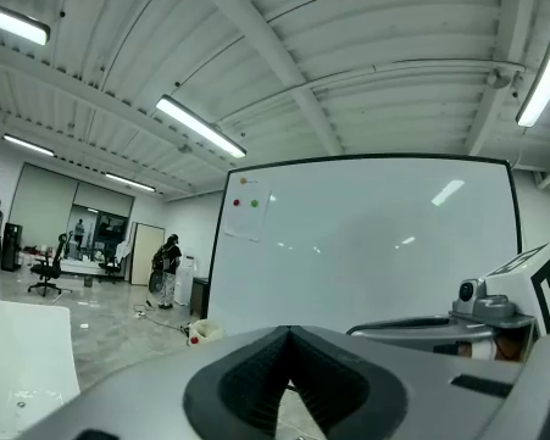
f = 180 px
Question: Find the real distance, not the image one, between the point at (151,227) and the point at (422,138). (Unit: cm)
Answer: 656.4 cm

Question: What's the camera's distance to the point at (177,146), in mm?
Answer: 2360 mm

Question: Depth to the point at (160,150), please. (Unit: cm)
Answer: 307.9 cm

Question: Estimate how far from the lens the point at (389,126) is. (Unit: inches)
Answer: 71.8 in

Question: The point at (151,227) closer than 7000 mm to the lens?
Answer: Yes

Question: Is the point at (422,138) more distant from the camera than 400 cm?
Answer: No

